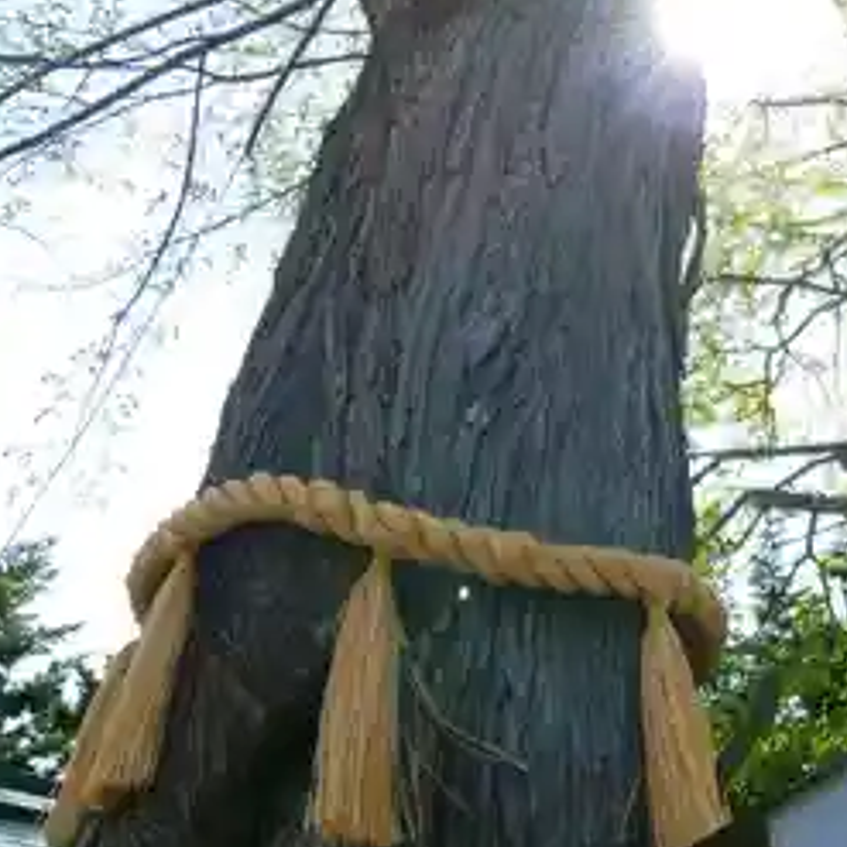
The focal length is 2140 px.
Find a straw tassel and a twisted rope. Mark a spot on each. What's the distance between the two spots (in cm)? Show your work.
Straw tassel: at (361, 718), depth: about 350.6 cm
Twisted rope: at (378, 646), depth: about 358.1 cm
Gap in the image plane: about 10.9 cm
Depth gap = 358.1 - 350.6 = 7.5 cm
Total distance = sqrt(gap in the image plane^2 + depth gap^2) = sqrt(10.9^2 + 7.5^2) = 13.2 cm
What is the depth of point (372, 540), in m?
3.667
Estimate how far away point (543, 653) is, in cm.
378.3
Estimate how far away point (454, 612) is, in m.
3.797
